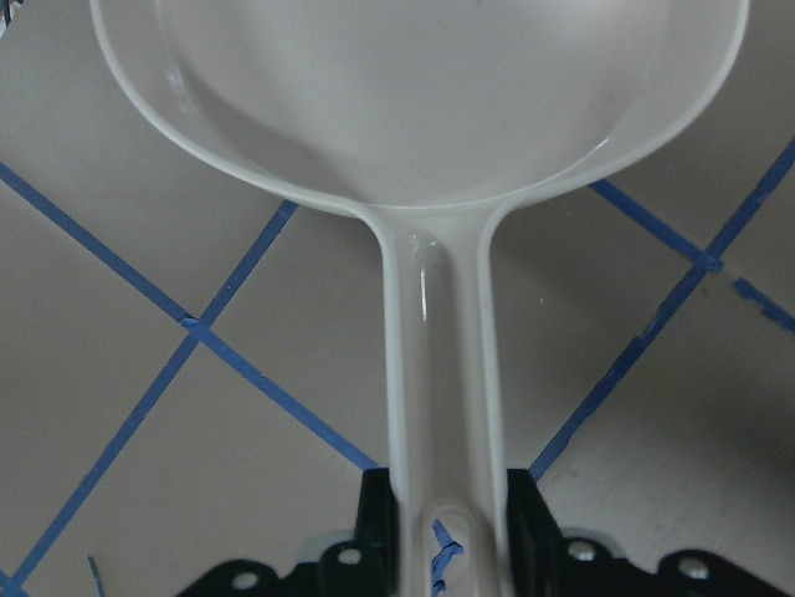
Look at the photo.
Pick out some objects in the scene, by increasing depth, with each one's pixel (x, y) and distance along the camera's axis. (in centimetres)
- blue tape: [773, 311]; 36.7 cm
- blue tape: [718, 251]; 36.8 cm
- blue tape: [617, 198]; 37.2 cm
- blue tape: [450, 547]; 38.7 cm

